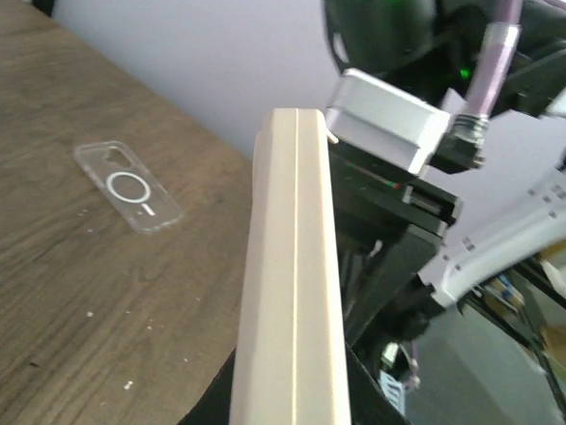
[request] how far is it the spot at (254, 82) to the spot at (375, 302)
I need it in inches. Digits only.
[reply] 24.2
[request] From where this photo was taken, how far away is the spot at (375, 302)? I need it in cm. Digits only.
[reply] 18.3
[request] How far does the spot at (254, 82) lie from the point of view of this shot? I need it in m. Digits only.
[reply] 0.717
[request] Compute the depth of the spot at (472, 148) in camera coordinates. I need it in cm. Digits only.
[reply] 13.3
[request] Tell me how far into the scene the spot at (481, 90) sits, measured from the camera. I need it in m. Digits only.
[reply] 0.137
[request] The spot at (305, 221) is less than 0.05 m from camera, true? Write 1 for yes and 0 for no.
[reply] 0
